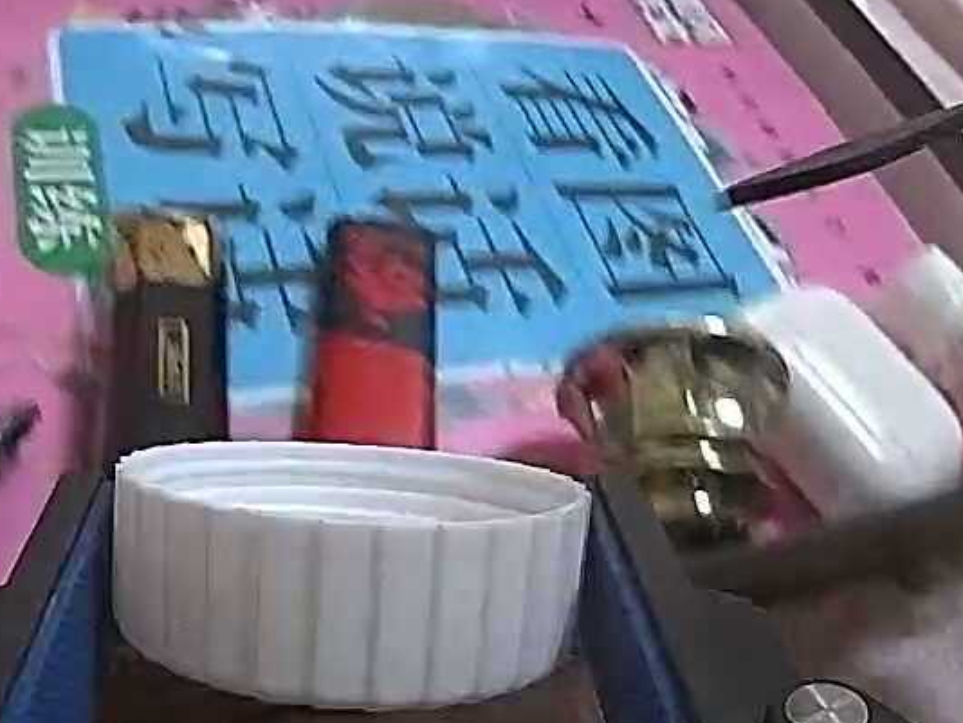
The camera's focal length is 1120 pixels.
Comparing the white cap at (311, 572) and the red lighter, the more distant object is the red lighter.
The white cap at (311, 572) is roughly 4.5 centimeters across.
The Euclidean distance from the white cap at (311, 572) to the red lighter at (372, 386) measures 10.5 centimeters.
